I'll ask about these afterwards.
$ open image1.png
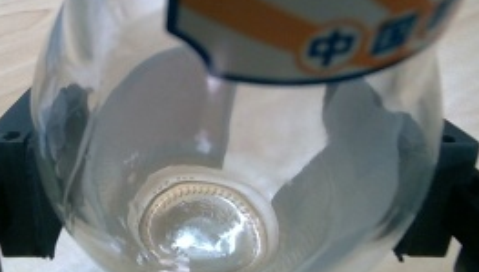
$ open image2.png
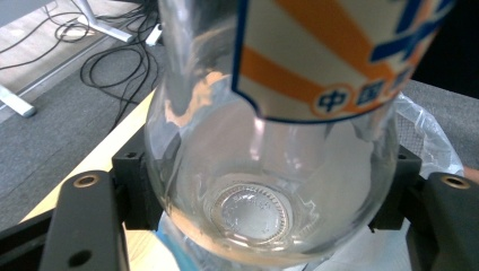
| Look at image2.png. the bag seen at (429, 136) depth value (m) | 0.210 |
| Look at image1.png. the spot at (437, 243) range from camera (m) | 0.094 |
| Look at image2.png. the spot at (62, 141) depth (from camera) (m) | 1.280 |
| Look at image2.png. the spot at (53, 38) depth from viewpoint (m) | 1.771 |
